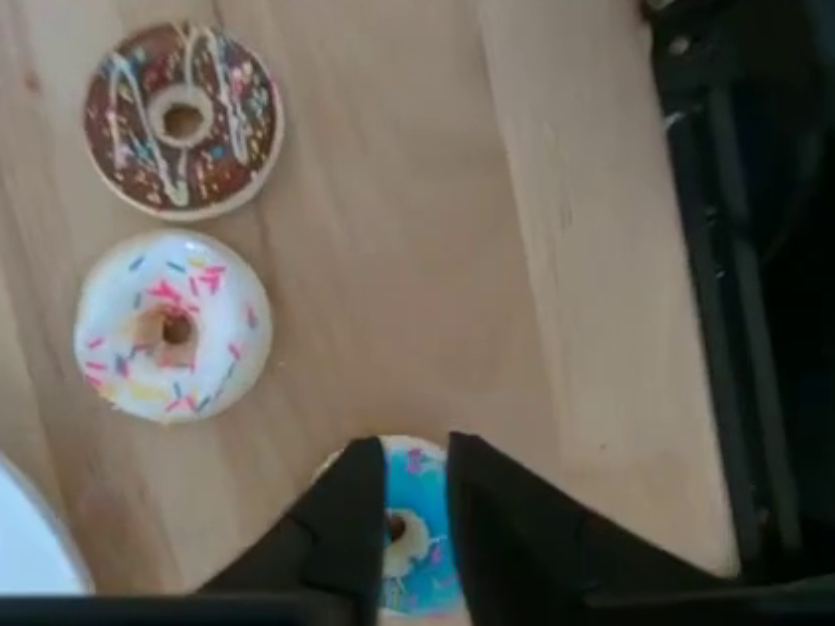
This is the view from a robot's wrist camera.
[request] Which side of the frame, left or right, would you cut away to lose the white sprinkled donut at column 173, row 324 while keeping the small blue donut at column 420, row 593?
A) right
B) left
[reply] B
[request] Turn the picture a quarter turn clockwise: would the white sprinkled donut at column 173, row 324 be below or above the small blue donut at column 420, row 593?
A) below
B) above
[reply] B
